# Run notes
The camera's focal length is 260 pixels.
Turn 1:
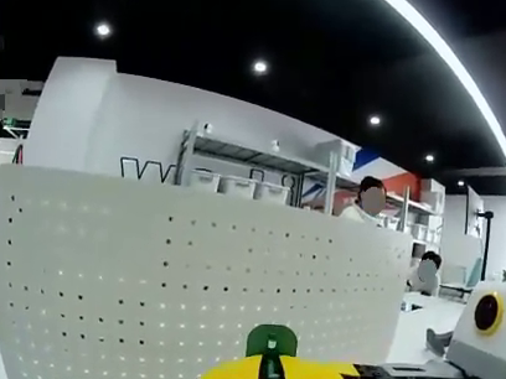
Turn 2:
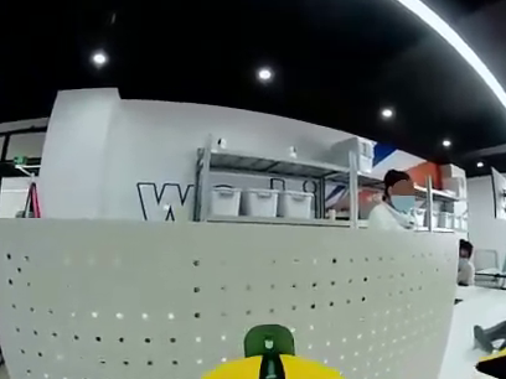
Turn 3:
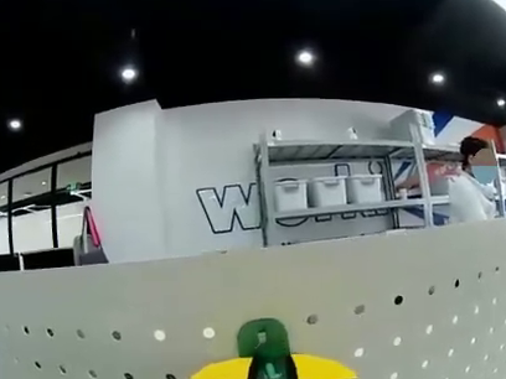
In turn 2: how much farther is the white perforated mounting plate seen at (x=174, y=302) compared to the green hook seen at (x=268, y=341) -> About 11.2 cm.
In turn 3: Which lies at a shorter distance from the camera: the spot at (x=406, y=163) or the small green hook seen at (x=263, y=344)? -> The small green hook seen at (x=263, y=344) is closer to the camera.
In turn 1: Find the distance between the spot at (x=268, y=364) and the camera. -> Roughly 9.5 cm.
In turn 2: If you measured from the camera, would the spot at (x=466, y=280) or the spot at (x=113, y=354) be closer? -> It looks like the spot at (x=113, y=354) is nearer.
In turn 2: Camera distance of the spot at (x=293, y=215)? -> Close to 232.1 cm.
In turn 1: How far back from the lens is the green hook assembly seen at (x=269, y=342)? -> Its depth is about 10.5 cm.
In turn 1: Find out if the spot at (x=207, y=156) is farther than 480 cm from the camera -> Nope
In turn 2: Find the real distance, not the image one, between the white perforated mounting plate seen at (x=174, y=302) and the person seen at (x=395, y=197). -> It's about 164.7 cm.
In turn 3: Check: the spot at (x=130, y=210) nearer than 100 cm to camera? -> Nope
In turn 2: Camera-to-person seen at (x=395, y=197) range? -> The person seen at (x=395, y=197) sits about 153.3 cm away.
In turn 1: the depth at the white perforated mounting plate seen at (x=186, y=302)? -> Around 28.5 cm.
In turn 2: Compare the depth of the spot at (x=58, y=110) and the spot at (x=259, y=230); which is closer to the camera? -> The spot at (x=259, y=230) is closest.
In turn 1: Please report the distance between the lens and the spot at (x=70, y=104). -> It's about 201.7 cm away.
